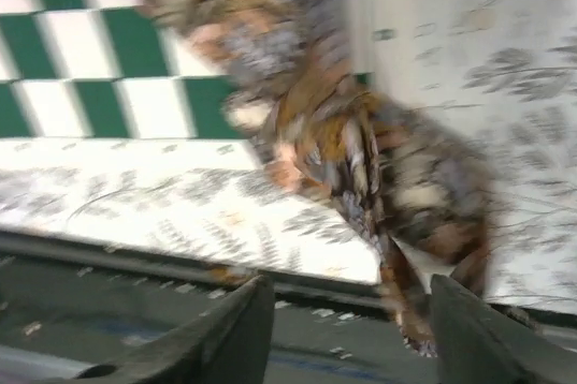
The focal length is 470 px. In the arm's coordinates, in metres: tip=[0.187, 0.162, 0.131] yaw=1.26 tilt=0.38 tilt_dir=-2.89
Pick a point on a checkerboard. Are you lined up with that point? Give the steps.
Checkerboard: pixel (28, 62)
Going straight down, the gripper lands at: (396, 157)
Offset right in the image ≈ -0.224 m
Offset up in the image ≈ 0.036 m
Image right, in the arm's axes = (cos(yaw), sin(yaw)) = (cos(1.26), sin(1.26)) = (0.306, 0.952)
Image up, in the arm's axes = (-sin(yaw), cos(yaw)) = (-0.952, 0.306)
Move = offset right × image right + offset up × image up = -0.224 × (0.306, 0.952) + 0.036 × (-0.952, 0.306) = (-0.103, -0.202) m
New position = tip + move = (0.187, 0.162) + (-0.103, -0.202) = (0.084, -0.040) m
Distance to move = √((-0.103)² + (-0.202)²) = 0.227 m
Lined up (within 0.02 m)? 0.227 ≥ 0.02, so no
